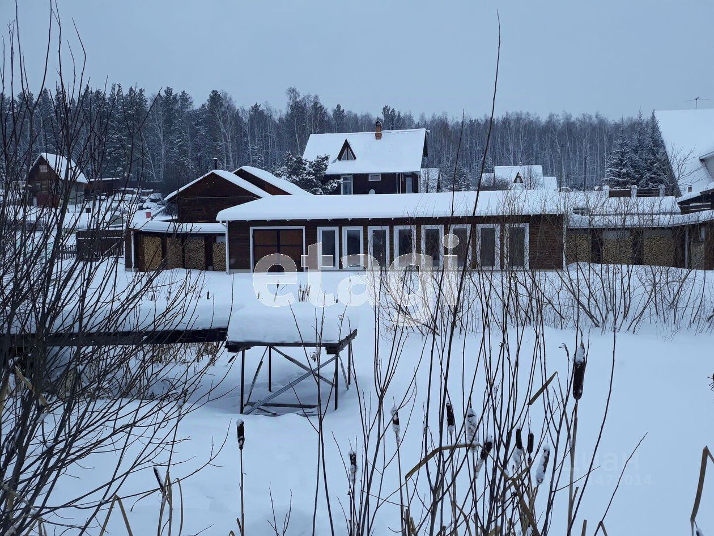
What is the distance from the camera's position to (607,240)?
10656 millimetres

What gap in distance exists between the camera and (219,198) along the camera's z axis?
2622 cm

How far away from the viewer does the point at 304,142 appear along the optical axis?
5138cm

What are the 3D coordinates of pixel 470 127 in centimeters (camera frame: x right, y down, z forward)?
(1208, -1502, 5778)

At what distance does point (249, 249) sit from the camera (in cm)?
1988

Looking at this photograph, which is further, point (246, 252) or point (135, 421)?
point (246, 252)

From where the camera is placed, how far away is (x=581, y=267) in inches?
462

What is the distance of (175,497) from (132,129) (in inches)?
104

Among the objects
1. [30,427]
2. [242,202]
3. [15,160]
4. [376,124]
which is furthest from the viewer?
[376,124]

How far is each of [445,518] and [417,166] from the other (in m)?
30.8

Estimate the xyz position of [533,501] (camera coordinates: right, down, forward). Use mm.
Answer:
(469, 619, 1438)

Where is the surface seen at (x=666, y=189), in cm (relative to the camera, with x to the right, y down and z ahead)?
(1468, -371, 2567)

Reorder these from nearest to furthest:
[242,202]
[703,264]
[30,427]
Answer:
[30,427] < [703,264] < [242,202]

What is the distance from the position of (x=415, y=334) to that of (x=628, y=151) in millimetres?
30489

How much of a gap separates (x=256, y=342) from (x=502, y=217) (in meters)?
3.01

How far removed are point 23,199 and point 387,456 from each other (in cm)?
386

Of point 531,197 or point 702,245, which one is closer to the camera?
point 702,245

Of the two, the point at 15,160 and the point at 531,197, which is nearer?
the point at 15,160

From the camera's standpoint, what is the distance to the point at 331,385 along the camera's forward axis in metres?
4.61

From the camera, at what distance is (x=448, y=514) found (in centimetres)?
450

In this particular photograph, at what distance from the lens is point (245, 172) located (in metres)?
29.1

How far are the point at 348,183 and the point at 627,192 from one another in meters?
18.6

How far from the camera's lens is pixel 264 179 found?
28.7m
